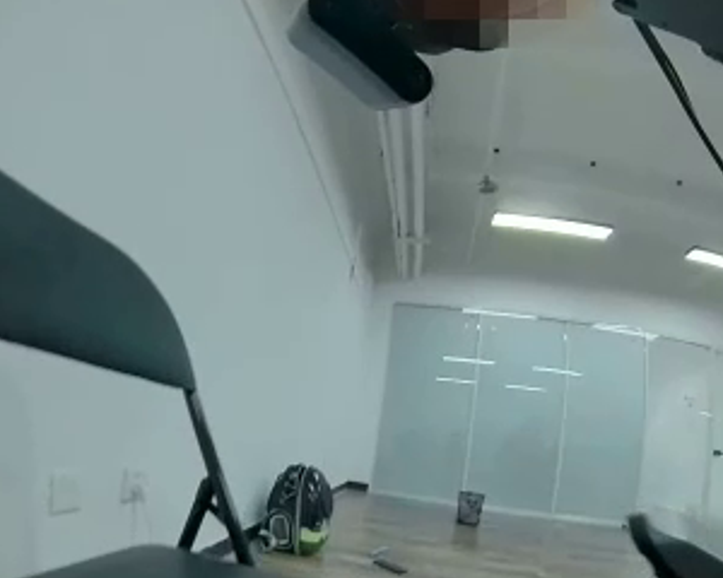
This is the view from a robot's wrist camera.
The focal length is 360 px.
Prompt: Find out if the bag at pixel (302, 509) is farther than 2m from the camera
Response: No.

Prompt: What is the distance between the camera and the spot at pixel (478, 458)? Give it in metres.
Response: That's 3.38m.

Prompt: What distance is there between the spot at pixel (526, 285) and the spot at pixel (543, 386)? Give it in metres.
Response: Around 1.13m.

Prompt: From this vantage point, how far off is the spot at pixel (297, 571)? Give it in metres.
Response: Depth: 1.05m.

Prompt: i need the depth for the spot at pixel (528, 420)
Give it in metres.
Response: Somewhere near 3.48m.

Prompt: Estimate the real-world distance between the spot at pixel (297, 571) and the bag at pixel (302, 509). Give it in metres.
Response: Somewhere around 0.28m.

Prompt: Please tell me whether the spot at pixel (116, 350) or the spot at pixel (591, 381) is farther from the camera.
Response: Probably the spot at pixel (591, 381).

